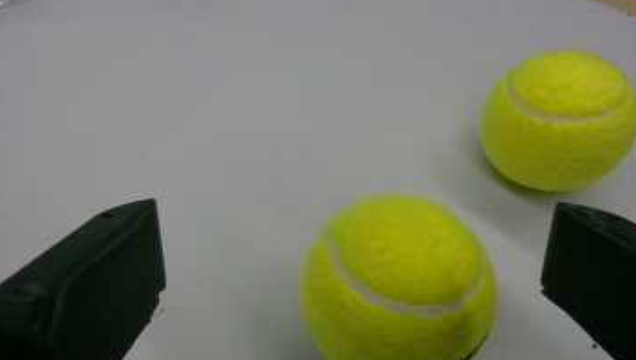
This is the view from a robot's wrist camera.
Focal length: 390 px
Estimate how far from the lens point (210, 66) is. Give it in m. 0.258 m
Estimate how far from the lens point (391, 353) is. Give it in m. 0.109 m
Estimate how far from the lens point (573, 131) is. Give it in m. 0.160 m
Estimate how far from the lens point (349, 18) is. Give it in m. 0.295 m
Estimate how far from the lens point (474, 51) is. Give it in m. 0.275 m
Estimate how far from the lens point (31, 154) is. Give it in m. 0.211 m
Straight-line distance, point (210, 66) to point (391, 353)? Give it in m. 0.213 m
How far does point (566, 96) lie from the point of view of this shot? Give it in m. 0.161 m
